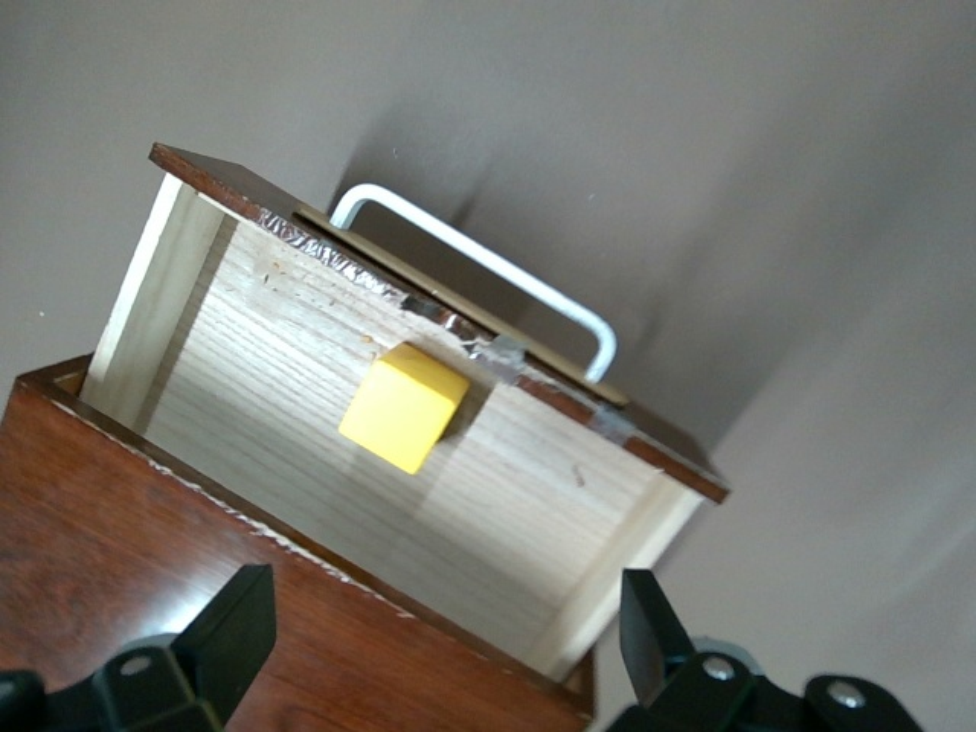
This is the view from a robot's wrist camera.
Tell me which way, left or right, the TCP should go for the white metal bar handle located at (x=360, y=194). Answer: Left.
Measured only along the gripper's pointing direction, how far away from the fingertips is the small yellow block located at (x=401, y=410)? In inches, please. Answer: 6.1 in.
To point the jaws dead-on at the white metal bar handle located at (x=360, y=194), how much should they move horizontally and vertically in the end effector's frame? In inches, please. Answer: 2.2 in to the left, 5.2 in up.
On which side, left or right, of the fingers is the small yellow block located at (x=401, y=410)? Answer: Left.
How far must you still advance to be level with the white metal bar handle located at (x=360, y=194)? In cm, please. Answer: 16.2 cm.
